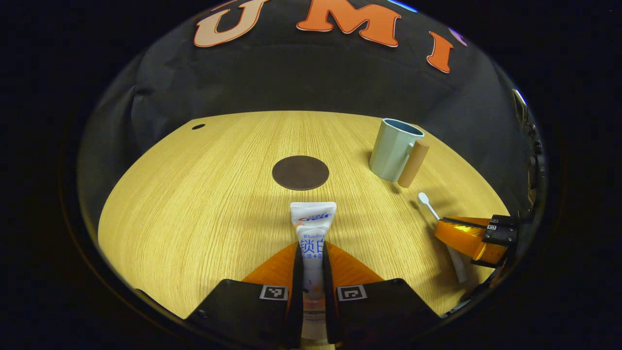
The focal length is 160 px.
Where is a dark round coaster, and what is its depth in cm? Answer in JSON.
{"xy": [300, 172], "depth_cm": 26.0}
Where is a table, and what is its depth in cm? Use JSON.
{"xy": [194, 194], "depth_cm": 20.1}
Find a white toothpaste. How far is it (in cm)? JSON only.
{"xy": [313, 228], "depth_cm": 13.9}
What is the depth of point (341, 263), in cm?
10.2
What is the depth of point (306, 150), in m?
0.327
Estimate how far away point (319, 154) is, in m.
0.316
